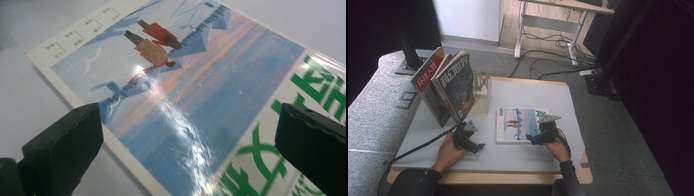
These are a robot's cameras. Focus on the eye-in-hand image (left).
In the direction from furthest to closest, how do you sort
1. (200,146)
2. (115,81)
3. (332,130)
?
1. (115,81)
2. (200,146)
3. (332,130)

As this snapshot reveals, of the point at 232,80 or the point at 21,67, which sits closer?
the point at 232,80

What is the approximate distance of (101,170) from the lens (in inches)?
5.13

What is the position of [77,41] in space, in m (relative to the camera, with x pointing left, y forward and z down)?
(0.089, 0.167, -0.052)

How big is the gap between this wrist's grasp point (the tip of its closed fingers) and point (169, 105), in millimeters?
27

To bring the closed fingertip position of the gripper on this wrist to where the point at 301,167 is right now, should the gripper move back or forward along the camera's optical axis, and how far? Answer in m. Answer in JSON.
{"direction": "back", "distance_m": 0.041}

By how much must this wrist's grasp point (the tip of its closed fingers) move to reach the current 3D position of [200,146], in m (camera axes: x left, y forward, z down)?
(-0.010, 0.009, 0.027)

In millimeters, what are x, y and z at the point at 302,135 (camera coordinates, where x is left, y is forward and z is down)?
(-51, 70, 15)

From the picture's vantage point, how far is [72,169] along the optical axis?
6.4 cm

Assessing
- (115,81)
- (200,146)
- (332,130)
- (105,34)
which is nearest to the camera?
(332,130)

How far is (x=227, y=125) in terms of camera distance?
0.129 meters

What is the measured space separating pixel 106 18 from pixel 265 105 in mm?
172

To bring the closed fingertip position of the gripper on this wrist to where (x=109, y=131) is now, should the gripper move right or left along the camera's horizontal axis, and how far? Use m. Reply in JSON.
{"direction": "left", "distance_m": 0.054}

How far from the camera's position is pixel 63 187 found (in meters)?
0.060

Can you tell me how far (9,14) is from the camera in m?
0.212

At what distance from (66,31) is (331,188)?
0.217 meters

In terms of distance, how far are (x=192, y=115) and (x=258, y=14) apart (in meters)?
0.166

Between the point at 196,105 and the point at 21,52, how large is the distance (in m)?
0.189

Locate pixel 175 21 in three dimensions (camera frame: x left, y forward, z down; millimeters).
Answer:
(-3, 182, -79)

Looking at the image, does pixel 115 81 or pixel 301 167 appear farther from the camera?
pixel 115 81

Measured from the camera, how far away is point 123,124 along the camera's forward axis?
0.129m

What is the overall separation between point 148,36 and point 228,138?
11.8cm

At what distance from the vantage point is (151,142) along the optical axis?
12.3 cm

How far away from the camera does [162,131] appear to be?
126 millimetres

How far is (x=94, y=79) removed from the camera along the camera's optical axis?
0.148 m

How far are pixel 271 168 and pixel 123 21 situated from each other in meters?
0.181

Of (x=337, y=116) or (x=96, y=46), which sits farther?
(x=96, y=46)
